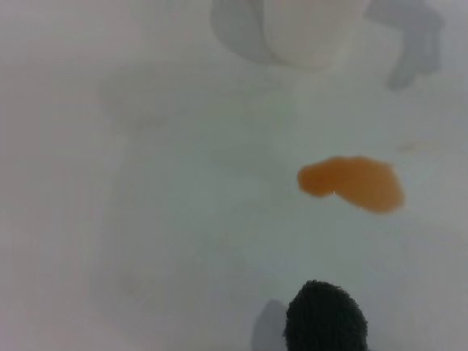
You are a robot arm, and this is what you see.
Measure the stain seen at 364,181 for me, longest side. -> 0.054 metres.
